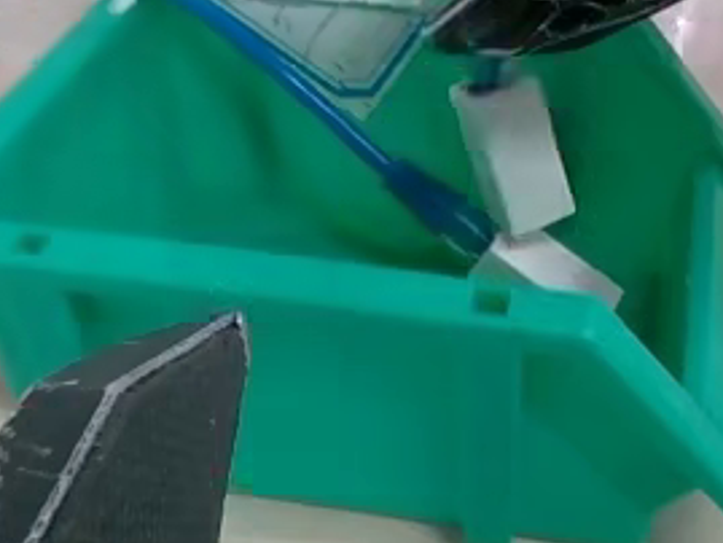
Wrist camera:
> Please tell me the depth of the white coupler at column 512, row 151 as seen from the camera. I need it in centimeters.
Estimated at 23.1 cm.
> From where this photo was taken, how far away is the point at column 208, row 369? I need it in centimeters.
The depth is 9.1 cm.
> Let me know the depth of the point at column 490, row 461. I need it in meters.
It's about 0.199 m away.
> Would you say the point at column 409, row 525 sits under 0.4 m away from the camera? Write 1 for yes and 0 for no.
1
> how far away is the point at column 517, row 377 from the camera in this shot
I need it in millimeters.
The point at column 517, row 377 sits about 184 mm away.
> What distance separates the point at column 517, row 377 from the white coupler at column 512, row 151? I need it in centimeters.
It's about 6.5 cm.
